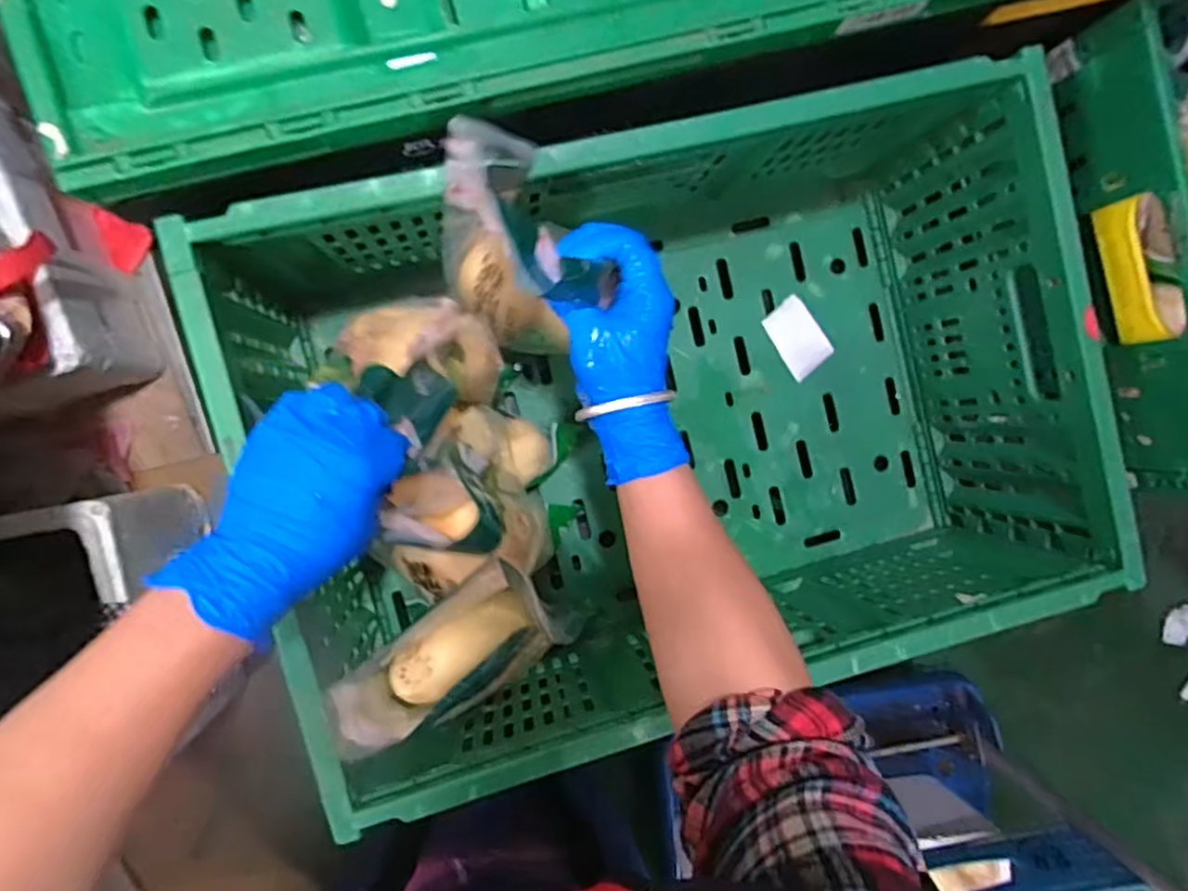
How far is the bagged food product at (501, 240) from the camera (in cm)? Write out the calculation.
Opposite edges: (445, 146), (568, 336)
True size ≈ 15.0 cm
Size in the image = √((568 − 445)² + (336 − 146)²) = 226 px
Focal length ≈ 680 px
Depth = focal length × true size / size in the image = 680 × 15.0 / 226 = 45.1 cm
